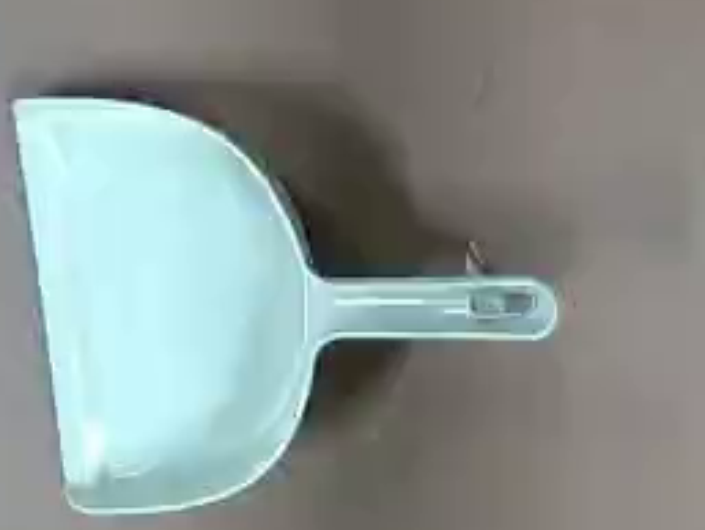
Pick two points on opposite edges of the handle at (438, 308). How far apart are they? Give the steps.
Actual size ≈ 12.7 cm
Opposite edges: (314, 308), (558, 308)
Size in the image = 558 − 314 = 244 px
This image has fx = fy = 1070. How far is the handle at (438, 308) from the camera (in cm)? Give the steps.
Depth = focal length × actual size ÷ size in the image = 1070 × 12.7 ÷ 244 = 55.7 cm
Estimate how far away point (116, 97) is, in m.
0.582
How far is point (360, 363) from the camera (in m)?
0.606
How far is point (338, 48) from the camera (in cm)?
57.8
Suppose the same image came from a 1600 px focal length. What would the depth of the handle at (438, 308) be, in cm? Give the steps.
Depth = focal length × actual size ÷ size in the image = 1600 × 12.7 ÷ 244 = 83.3 cm
